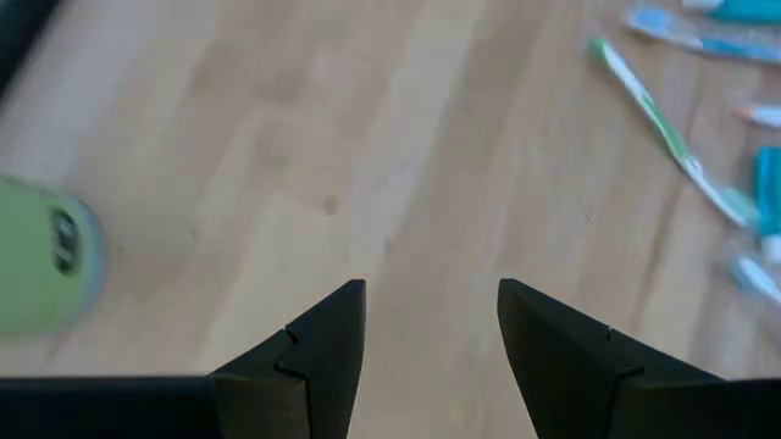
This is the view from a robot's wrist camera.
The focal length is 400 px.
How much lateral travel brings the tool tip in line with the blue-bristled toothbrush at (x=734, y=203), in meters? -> Laterally, the blue-bristled toothbrush at (x=734, y=203) lies away from the gripper tips by 0.249 meters right.
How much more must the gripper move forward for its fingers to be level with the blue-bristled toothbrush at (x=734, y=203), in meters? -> The approach depth from the fingertips to the blue-bristled toothbrush at (x=734, y=203) is about 0.190 meters.
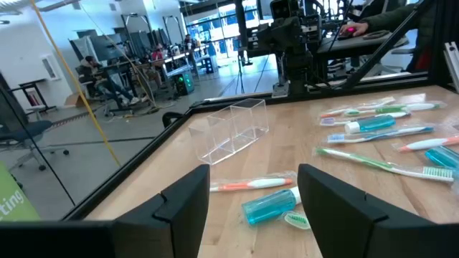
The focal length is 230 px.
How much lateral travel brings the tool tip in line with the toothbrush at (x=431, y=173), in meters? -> Laterally, the toothbrush at (x=431, y=173) lies away from the gripper tips by 0.260 meters right.
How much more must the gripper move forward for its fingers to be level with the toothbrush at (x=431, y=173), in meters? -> The approach depth from the fingertips to the toothbrush at (x=431, y=173) is about 0.177 meters.
